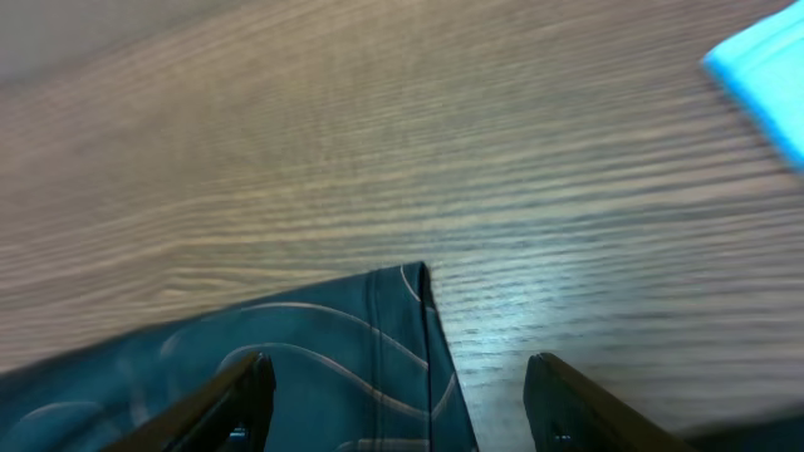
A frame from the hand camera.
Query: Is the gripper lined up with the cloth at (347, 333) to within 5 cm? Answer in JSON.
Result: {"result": true}
